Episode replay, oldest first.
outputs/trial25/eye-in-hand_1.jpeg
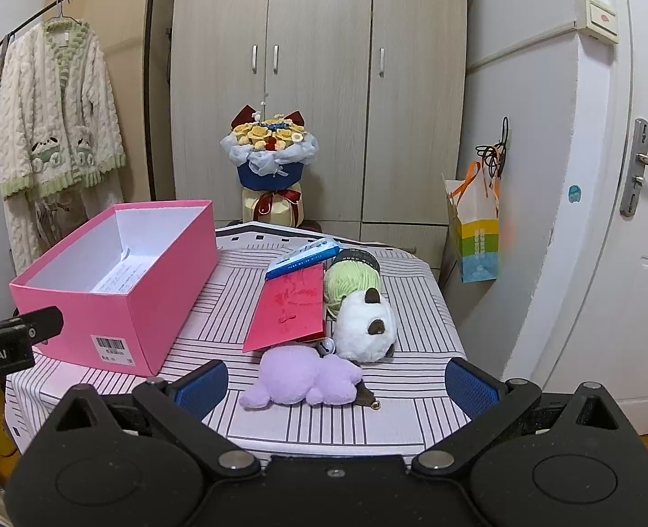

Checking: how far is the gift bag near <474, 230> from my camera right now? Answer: 78.8 cm
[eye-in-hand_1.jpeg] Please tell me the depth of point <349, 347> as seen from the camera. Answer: 35.5 cm
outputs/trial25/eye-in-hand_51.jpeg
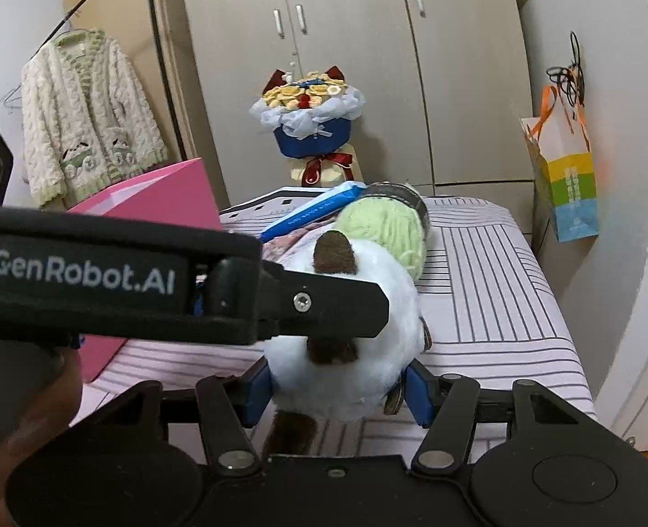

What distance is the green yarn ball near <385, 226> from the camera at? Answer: 24.2 cm
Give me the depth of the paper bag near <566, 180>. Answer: 51.3 cm
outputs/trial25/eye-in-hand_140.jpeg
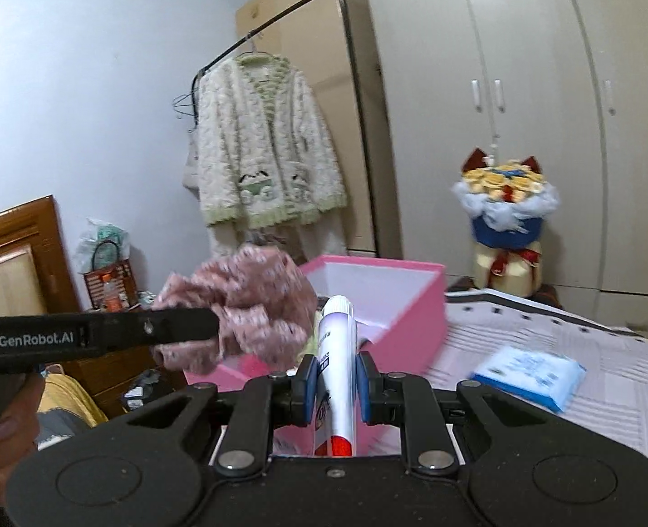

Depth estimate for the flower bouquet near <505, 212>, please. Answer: 69.3 cm
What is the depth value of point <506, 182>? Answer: 71.0 cm
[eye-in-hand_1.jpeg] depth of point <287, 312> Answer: 38.5 cm
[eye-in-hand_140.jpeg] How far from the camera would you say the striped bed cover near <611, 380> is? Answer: 28.4 cm
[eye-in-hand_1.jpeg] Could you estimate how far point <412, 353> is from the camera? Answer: 39.0 cm
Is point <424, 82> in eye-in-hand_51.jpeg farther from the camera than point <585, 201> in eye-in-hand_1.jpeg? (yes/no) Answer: yes
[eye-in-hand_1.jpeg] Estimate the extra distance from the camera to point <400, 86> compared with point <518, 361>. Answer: 31.9 cm
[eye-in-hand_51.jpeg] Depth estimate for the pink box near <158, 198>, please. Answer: 32.8 cm
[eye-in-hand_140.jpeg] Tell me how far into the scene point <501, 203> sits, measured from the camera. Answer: 70.0 cm
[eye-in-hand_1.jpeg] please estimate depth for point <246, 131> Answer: 90.0 cm
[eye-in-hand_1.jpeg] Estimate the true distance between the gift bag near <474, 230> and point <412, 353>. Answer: 51.8 cm
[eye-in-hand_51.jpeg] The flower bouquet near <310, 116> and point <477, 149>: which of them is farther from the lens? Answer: point <477, 149>
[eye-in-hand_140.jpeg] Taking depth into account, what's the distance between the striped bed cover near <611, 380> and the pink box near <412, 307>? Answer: 28.5 cm
